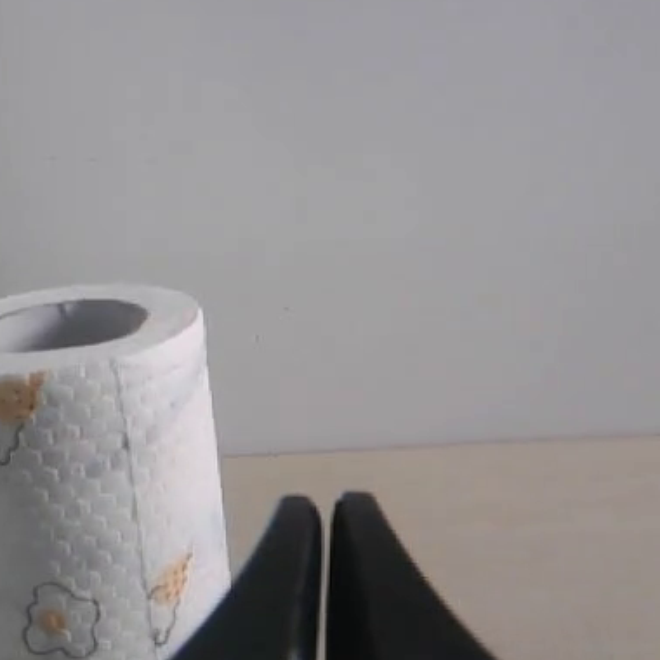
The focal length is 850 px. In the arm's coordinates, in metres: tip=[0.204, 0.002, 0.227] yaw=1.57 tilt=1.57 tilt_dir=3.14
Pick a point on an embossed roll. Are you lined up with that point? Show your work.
Embossed roll: pixel (66, 396)
Where the gripper would land if lowered vertically: below the picture
Error right in the picture ≈ -0.067 m
Error up in the picture ≈ 0.099 m
Picture right, in the arm's axes = (cos(yaw), sin(yaw)) = (cos(1.57), sin(1.57)) = (0.001, 1.000)
Picture up, in the arm's axes = (-sin(yaw), cos(yaw)) = (-1.000, 0.001)
Move = error right × picture right + error up × picture up = -0.067 × (0.001, 1.000) + 0.099 × (-1.000, 0.001) = (-0.099, -0.067) m
New position = tip + move = (0.204, 0.002) + (-0.099, -0.067) = (0.105, -0.065) m
Length of the move = √((-0.099)² + (-0.067)²) = 0.120 m
Lined up (within 0.02 m)? 0.120 ≥ 0.02, so no
